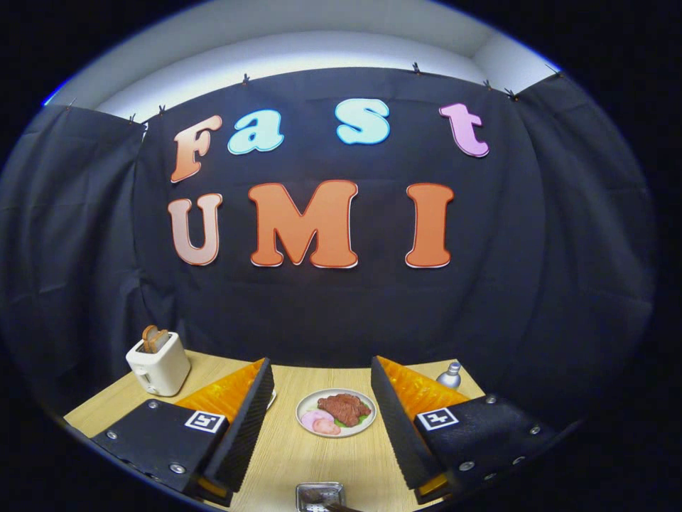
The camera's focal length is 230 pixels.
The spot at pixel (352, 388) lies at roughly 22.6 in from the camera.
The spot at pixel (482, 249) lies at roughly 27.6 in from the camera.
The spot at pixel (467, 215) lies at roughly 27.1 in from the camera.
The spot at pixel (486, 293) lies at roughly 28.6 in from the camera.
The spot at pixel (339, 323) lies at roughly 30.2 in from the camera.
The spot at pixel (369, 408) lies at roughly 18.0 in from the camera.
